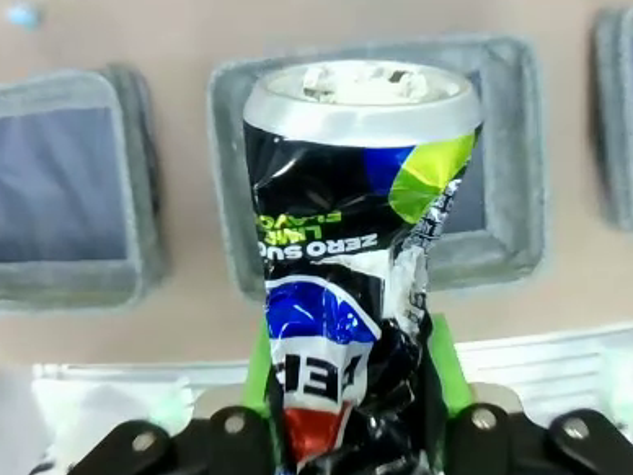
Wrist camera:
Input: Is it the spot at (619, 451) or the spot at (146, 15) that's farther from the camera?
[A] the spot at (146, 15)
[B] the spot at (619, 451)
Output: [A]
Input: Is it the spot at (56, 216) or the spot at (413, 279) that's farther from the camera?
[A] the spot at (56, 216)
[B] the spot at (413, 279)
Output: [A]
Input: Is it the spot at (514, 185) or the spot at (314, 433) that's farther from the camera?
[A] the spot at (314, 433)
[B] the spot at (514, 185)
Output: [B]
